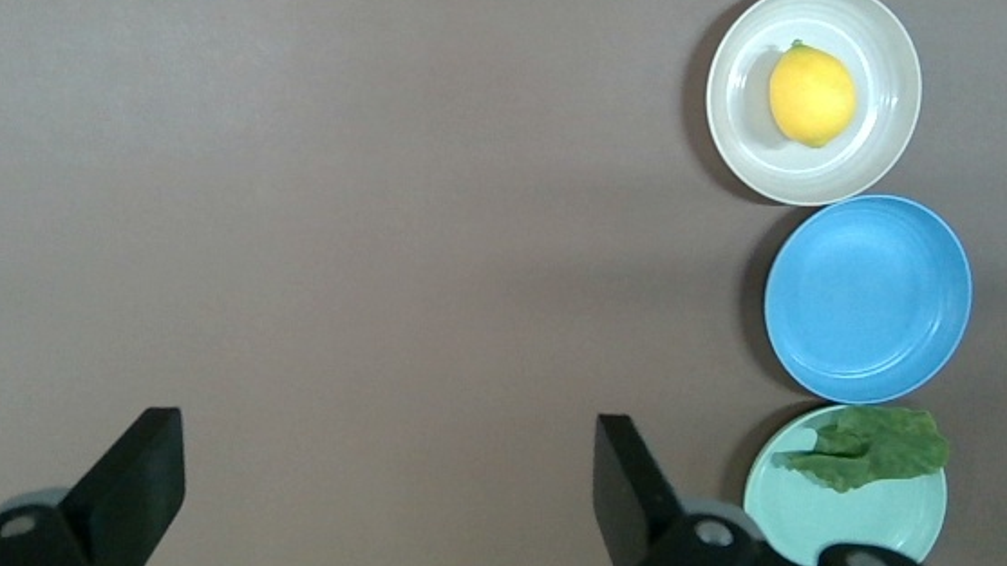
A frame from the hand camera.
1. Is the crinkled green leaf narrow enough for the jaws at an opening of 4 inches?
yes
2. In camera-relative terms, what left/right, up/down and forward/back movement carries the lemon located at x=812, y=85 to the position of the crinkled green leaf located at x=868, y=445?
4.2 inches right, then 13.1 inches down, then 3.7 inches forward
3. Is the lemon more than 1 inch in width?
yes
